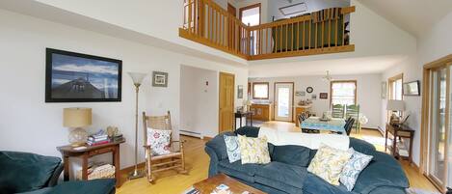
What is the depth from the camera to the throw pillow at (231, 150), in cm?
287.7
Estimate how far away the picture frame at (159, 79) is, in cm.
392.6
